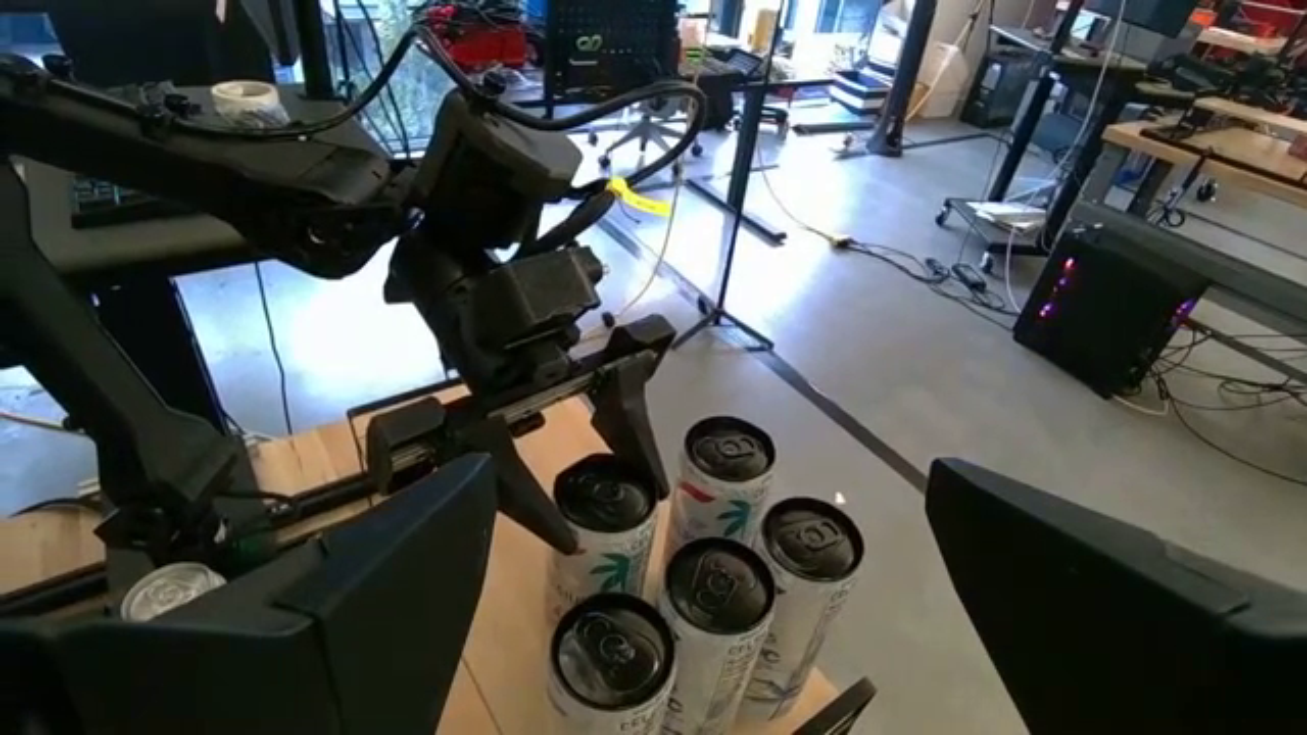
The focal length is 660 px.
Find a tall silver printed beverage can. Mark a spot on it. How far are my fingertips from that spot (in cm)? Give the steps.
Where the fingertips would meet: pixel (730, 478), depth ≈ 10.9 cm
Tall silver printed beverage can: pixel (719, 591), depth ≈ 31.5 cm
Ahead = object depth − fingertip depth = 31.5 − 10.9 = 20.6 cm
Right of the fingertips ≈ 1.5 cm
Down from the fingertips ≈ 8.9 cm
Total distance = √(ahead² + right² + down²) = √(20.6² + 1.5² + 8.9²) = 22.5 cm
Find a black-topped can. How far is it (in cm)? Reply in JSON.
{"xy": [809, 540], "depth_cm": 34.5}
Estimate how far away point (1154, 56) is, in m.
2.631
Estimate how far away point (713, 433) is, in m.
0.401
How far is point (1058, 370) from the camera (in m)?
2.648
